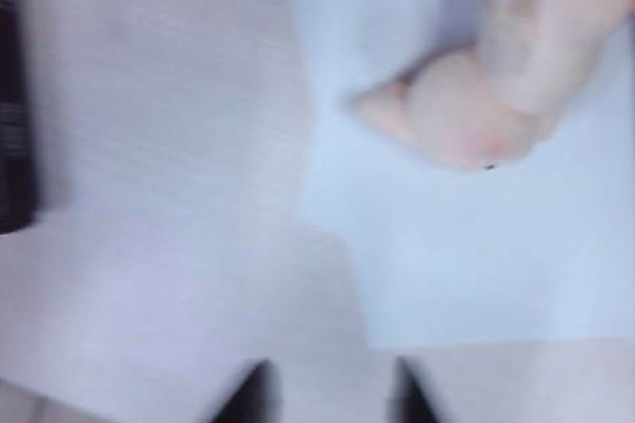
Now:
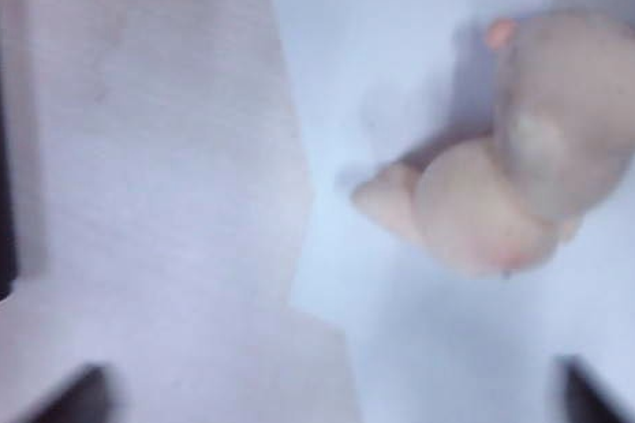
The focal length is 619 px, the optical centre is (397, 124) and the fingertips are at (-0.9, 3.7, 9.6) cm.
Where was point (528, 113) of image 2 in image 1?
[506, 12]
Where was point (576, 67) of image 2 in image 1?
out of view
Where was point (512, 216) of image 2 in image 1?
[494, 110]
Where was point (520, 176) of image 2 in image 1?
[501, 73]
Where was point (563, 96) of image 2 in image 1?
out of view
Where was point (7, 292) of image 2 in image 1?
[31, 221]
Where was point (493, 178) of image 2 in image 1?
[477, 78]
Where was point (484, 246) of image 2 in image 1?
[469, 138]
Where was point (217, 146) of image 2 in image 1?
[229, 75]
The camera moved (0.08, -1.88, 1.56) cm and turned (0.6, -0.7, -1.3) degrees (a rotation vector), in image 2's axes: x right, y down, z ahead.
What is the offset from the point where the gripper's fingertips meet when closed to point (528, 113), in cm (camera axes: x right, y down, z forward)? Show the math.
Match in image 1: (506, 12)
Lens distortion: small
Corrected for the turn = (506, 12) rotated by (-0.6, 0.7, 1.3) degrees = (516, 21)
Parallax in y = 21 - 113 = -92 px
Pixels from centre = 21 - 124 = -103 px
Depth = (focal length * move down - pixels from centre * move ahead) / parallax = (619 * (-1.88) - (-103) * 1.56) / (-92) = (-1163.72 - (-160.68)) / (-92) = -1003.04 / (-92) = 10.9 cm
Right of the camera = (x - centre x) * depth / focal length = (528 - 397) * 10.9 / 619 = 2.3 cm
Down from the camera = (y - centre y) * depth / focal length = (113 - 124) * 10.9 / 619 = -0.2 cm
Offset = (right, down, depth) - fingertips = (2.3, -0.2, 10.9) - (-0.9, 3.7, 9.6) = (3.2, -3.9, 1.3) cm
Between the fingers? no
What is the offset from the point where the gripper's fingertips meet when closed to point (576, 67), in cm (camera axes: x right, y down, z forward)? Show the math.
Match in image 1: out of view, so can't triangulate
Depth: about 10.6 cm
Right of the camera = (x - centre x) * depth / focal length = (576 - 397) * 10.6 / 619 = 3.1 cm
Down from the camera = (y - centre y) * depth / focal length = (67 - 124) * 10.6 / 619 = -1.0 cm
Offset = (right, down, depth) - fingertips = (3.1, -1.0, 10.6) - (-0.9, 3.7, 9.6) = (4.0, -4.7, 1.0) cm
Between the fingers? no
